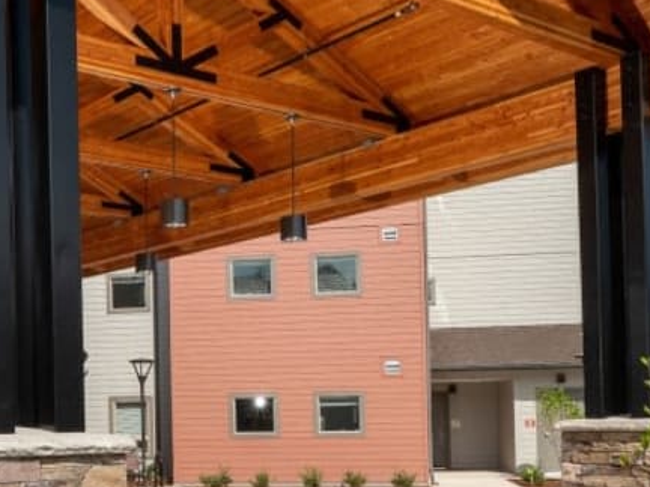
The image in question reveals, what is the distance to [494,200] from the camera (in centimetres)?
2661

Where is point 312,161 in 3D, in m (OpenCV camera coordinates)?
(-0.16, -0.98, 13.55)

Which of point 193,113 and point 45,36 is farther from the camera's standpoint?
point 193,113

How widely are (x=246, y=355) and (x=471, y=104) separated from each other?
12.0 meters

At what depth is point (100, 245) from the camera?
1748cm

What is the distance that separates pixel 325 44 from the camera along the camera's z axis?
11.2 meters

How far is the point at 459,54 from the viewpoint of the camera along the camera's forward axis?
11068 millimetres

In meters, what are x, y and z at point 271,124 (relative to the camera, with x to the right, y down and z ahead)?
(-0.63, -1.41, 13.21)

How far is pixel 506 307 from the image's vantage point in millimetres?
26770

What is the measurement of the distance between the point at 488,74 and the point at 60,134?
631 centimetres

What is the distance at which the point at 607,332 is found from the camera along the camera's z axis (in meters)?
10.0

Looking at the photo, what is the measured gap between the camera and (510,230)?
26585 mm

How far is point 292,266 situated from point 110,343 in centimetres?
419

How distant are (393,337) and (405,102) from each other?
11.1 metres

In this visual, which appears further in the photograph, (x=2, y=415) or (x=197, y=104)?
(x=197, y=104)

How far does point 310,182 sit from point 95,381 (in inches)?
450

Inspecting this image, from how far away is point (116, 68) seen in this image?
954cm

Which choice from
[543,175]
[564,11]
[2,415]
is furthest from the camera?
[543,175]

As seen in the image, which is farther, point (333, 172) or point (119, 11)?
point (333, 172)

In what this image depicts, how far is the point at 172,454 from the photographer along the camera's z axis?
74.2ft

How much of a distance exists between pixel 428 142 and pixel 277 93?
6.76ft

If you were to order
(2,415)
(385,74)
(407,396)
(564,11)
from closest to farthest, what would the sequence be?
(2,415) < (564,11) < (385,74) < (407,396)

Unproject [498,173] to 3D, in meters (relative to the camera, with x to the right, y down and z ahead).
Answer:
(1.87, -0.77, 12.62)
